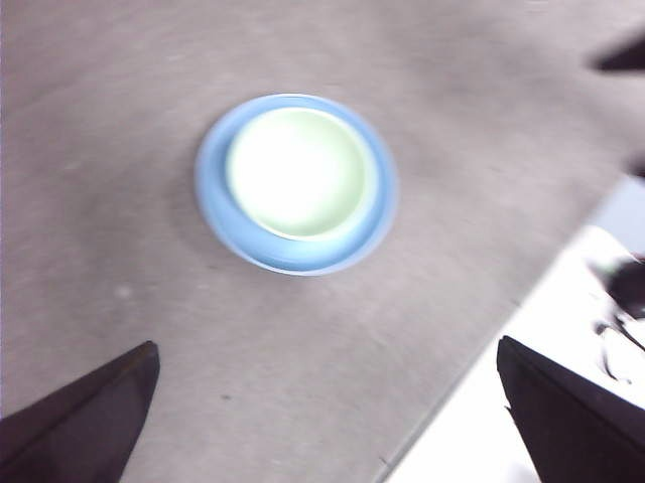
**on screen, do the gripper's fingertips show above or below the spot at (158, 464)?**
above

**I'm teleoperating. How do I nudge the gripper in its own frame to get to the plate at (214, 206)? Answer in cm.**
left: 11.6, down: 5.5, forward: 33.2

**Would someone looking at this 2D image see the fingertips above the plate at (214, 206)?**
no

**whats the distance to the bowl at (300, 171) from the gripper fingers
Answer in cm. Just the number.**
39.1

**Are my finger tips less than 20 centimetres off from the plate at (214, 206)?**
no

